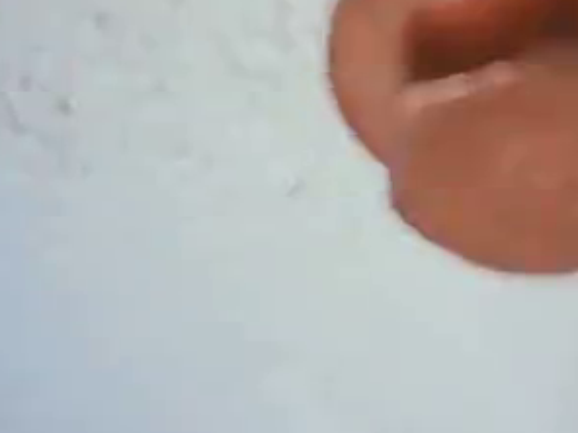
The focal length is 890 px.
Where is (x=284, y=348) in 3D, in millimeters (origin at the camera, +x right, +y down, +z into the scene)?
(-1, 35, 245)

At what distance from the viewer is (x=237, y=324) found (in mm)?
242

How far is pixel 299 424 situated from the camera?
24.1 cm

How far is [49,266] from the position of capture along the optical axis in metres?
0.230

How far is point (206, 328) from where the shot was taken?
0.239 m

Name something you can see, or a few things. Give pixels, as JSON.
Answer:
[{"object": "bolt", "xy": [539, 106]}]

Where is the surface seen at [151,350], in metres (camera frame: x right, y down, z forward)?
(-0.035, 0.034, 0.234)

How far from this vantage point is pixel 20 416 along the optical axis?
0.726 ft

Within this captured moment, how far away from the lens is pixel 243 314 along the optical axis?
24.3 cm

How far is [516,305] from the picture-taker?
0.264 metres

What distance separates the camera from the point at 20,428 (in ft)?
0.725
